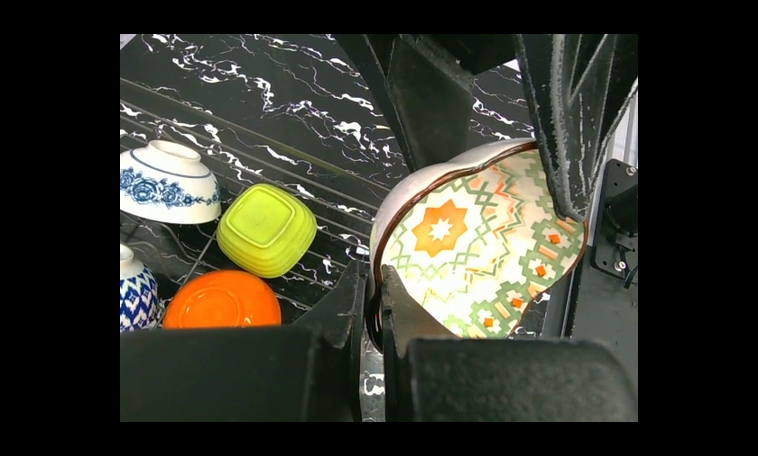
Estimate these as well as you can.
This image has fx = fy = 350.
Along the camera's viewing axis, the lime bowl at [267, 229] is 37.5 centimeters out.
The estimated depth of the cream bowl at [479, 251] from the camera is 16.8 centimeters.
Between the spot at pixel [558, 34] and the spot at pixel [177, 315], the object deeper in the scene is the spot at pixel [177, 315].
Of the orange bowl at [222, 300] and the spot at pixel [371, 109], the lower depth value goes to the orange bowl at [222, 300].
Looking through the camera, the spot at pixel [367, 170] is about 49.8 centimeters away.
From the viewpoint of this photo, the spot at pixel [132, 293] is 31.9 centimeters away.
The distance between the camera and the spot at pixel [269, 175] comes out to 47.3 centimeters.
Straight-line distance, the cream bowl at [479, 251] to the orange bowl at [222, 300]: 26.8 centimeters.
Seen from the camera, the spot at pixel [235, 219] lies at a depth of 37.4 centimeters.
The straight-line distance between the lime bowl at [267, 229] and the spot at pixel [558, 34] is 33.3 centimeters.
